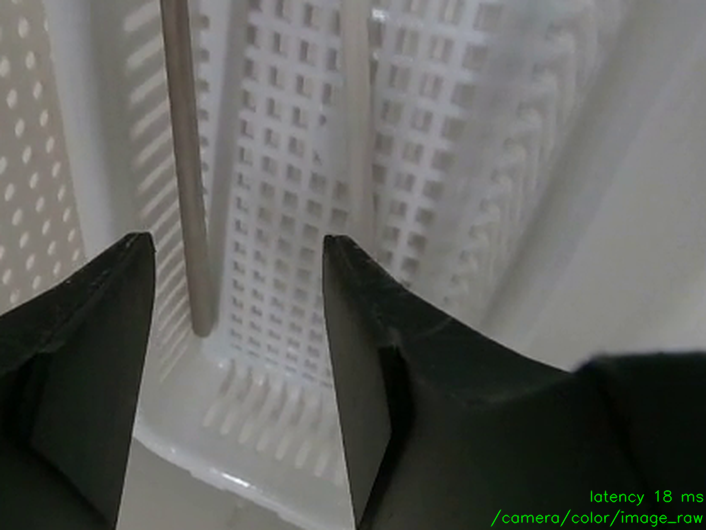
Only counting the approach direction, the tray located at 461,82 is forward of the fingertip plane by 2.6cm.
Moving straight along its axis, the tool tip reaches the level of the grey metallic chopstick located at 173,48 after 4.5cm.
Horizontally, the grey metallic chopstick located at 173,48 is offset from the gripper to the left.
